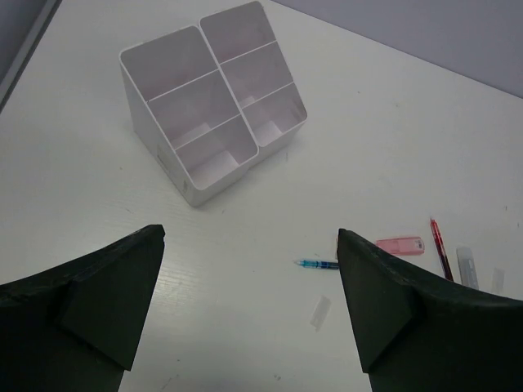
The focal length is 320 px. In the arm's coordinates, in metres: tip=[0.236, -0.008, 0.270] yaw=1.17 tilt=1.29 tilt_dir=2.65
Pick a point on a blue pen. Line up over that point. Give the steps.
Blue pen: pixel (306, 263)
Going straight down, the gripper lands at: (190, 292)
Offset right in the picture ≈ 0.148 m
Offset up in the picture ≈ 0.042 m
Picture right, in the arm's axes = (cos(yaw), sin(yaw)) = (cos(1.17), sin(1.17)) = (0.390, 0.921)
Picture up, in the arm's axes = (-sin(yaw), cos(yaw)) = (-0.921, 0.390)
Move = offset right · picture right + offset up · picture up = 0.148 · (0.390, 0.921) + 0.042 · (-0.921, 0.390) = (0.019, 0.153) m
New position = tip + move = (0.236, -0.008) + (0.019, 0.153) = (0.255, 0.145) m
Length of the move = √(0.019² + 0.153²) = 0.154 m
Lined up before moving (within 0.02 m)? 0.154 ≥ 0.02, so no
